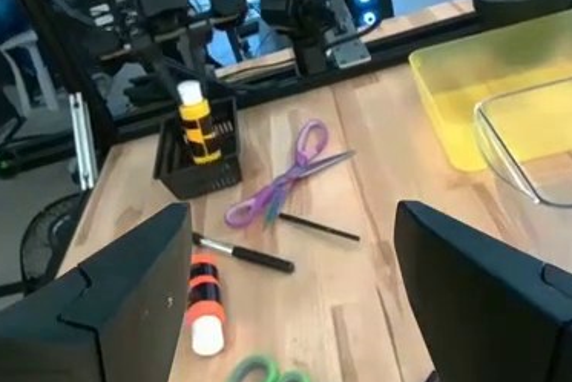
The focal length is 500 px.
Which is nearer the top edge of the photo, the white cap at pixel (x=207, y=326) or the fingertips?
The fingertips.
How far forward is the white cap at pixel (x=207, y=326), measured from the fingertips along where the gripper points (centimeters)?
25.1 centimeters.
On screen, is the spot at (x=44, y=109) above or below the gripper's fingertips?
Above.
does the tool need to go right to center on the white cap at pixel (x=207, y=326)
no
